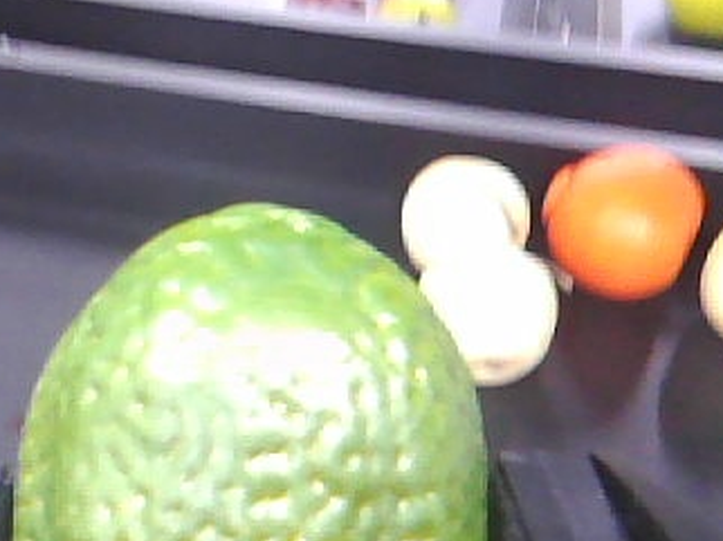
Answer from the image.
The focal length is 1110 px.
- camera to pixel (596, 304) distance pls
Give it in m. Digits only.
= 0.745
- Tell which is farther away: pixel (198, 519) or pixel (659, 326).
= pixel (659, 326)
- Of pixel (596, 521) and pixel (614, 295), which has the smaller depth?
= pixel (596, 521)
- Quick one: depth of pixel (456, 465)? Give it in m. Digits only.
= 0.116
- Looking at this photo, what's the depth of pixel (575, 3)? Give it in m. Digits only.
= 1.006
